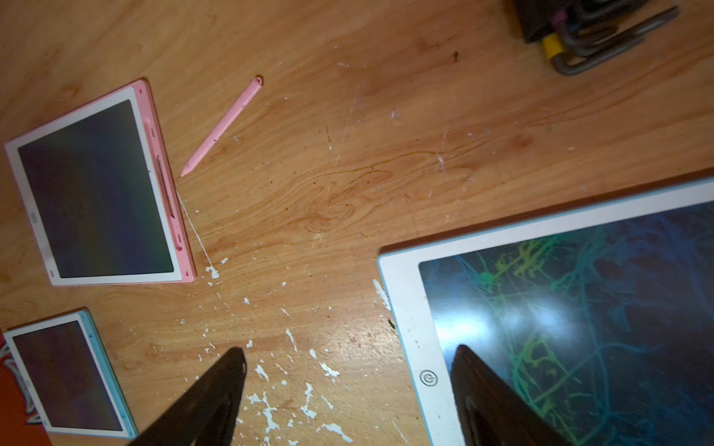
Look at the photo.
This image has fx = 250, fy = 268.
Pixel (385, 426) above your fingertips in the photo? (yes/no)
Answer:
No.
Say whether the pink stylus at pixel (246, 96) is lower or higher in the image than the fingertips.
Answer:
The pink stylus at pixel (246, 96) is higher in the image.
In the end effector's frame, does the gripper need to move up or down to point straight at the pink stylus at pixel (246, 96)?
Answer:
You'd move up.
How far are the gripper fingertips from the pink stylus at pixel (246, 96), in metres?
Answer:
0.202 metres away.
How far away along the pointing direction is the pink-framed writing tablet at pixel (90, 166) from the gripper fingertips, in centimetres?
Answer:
21.5 centimetres forward.
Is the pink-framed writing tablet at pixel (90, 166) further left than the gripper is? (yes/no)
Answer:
yes
